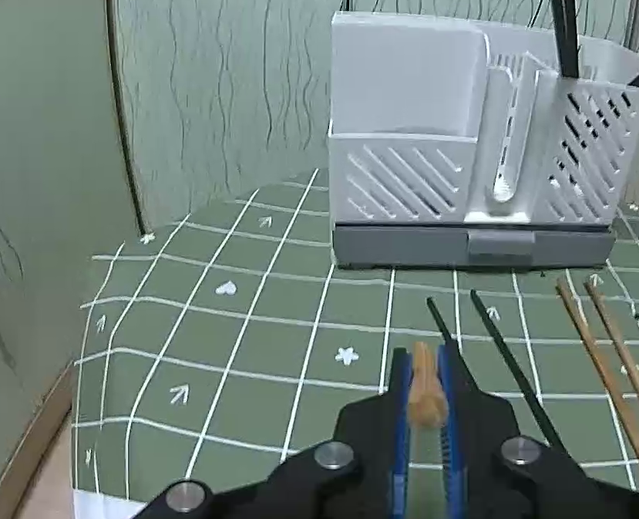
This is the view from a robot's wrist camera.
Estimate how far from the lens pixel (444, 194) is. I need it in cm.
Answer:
~33.7 centimeters
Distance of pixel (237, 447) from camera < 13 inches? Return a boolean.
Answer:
true
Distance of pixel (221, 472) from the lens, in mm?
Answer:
~234 millimeters
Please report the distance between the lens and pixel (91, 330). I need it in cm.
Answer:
~34.2 centimeters
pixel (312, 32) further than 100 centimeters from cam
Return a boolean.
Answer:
false
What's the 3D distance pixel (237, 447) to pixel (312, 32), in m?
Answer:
~0.643 meters
